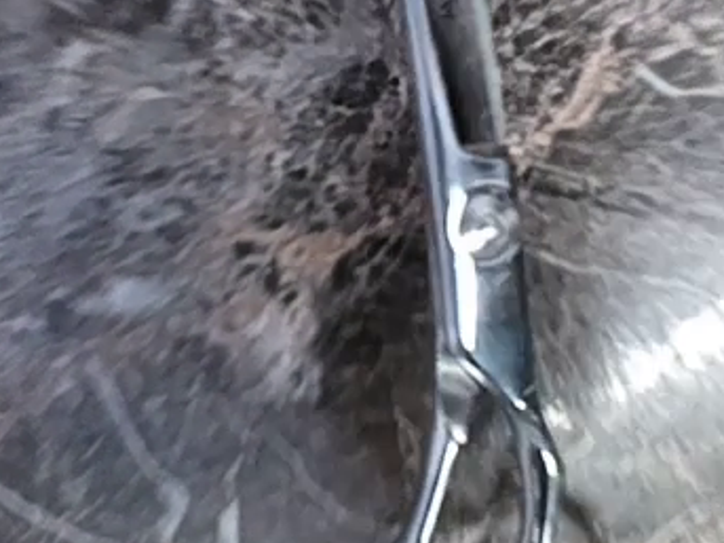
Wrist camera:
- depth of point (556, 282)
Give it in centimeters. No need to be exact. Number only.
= 10
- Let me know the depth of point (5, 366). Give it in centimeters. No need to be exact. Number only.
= 11
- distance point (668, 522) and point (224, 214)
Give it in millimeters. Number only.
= 87
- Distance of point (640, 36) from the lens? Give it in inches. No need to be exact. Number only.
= 3
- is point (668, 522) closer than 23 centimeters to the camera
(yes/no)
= yes
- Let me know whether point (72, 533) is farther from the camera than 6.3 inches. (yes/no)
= no
